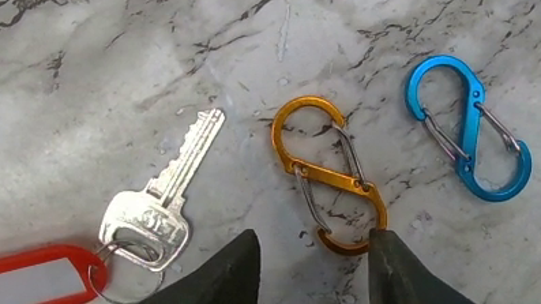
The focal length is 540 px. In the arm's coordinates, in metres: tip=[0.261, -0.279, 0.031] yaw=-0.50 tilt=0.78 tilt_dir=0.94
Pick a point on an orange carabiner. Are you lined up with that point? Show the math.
Orange carabiner: pixel (354, 184)
Spot straight below the gripper: (309, 229)
Error right in the picture ≈ 0.013 m
Error up in the picture ≈ 0.014 m
Picture right, in the arm's axes = (cos(yaw), sin(yaw)) = (cos(-0.50), sin(-0.50)) = (0.878, -0.479)
Picture up, in the arm's axes = (-sin(yaw), cos(yaw)) = (0.479, 0.878)
Move = error right × picture right + error up × picture up = 0.013 × (0.878, -0.479) + 0.014 × (0.479, 0.878) = (0.018, 0.006) m
Goal = tip + move = (0.261, -0.279) + (0.018, 0.006) = (0.279, -0.273) m
Distance to move = √(0.018² + 0.006²) = 0.019 m
Lined up (within 0.02 m)? 0.019 < 0.02, so yes
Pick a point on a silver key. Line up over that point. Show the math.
Silver key: pixel (149, 214)
Spot straight below the gripper: (309, 229)
Error right in the picture ≈ -0.048 m
Error up in the picture ≈ 0.006 m
Picture right, in the arm's axes = (cos(yaw), sin(yaw)) = (cos(-0.50), sin(-0.50)) = (0.878, -0.479)
Picture up, in the arm's axes = (-sin(yaw), cos(yaw)) = (0.479, 0.878)
Move = error right × picture right + error up × picture up = -0.048 × (0.878, -0.479) + 0.006 × (0.479, 0.878) = (-0.039, 0.028) m
Goal = tip + move = (0.261, -0.279) + (-0.039, 0.028) = (0.222, -0.251) m
Distance to move = √((-0.039)² + 0.028²) = 0.048 m
Lined up before the move (within 0.02 m)? 0.048 ≥ 0.02, so no
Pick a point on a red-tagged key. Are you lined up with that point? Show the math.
Red-tagged key: pixel (45, 280)
Spot straight below the gripper: (309, 229)
Error right in the picture ≈ -0.077 m
Error up in the picture ≈ -0.011 m
Picture right, in the arm's axes = (cos(yaw), sin(yaw)) = (cos(-0.50), sin(-0.50)) = (0.878, -0.479)
Picture up, in the arm's axes = (-sin(yaw), cos(yaw)) = (0.479, 0.878)
Move = error right × picture right + error up × picture up = -0.077 × (0.878, -0.479) + (-0.011) × (0.479, 0.878) = (-0.073, 0.027) m
Goal = tip + move = (0.261, -0.279) + (-0.073, 0.027) = (0.188, -0.252) m
Distance to move = √((-0.073)² + 0.027²) = 0.078 m
Lined up (within 0.02 m)? 0.078 ≥ 0.02, so no
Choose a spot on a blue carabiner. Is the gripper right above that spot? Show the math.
Blue carabiner: pixel (461, 153)
Spot straight below the gripper: (309, 229)
Error right in the picture ≈ 0.045 m
Error up in the picture ≈ 0.024 m
Picture right, in the arm's axes = (cos(yaw), sin(yaw)) = (cos(-0.50), sin(-0.50)) = (0.878, -0.479)
Picture up, in the arm's axes = (-sin(yaw), cos(yaw)) = (0.479, 0.878)
Move = error right × picture right + error up × picture up = 0.045 × (0.878, -0.479) + 0.024 × (0.479, 0.878) = (0.051, 0.000) m
Goal = tip + move = (0.261, -0.279) + (0.051, 0.000) = (0.312, -0.279) m
Distance to move = √(0.051² + 0.000²) = 0.051 m
Lined up (within 0.02 m)? 0.051 ≥ 0.02, so no
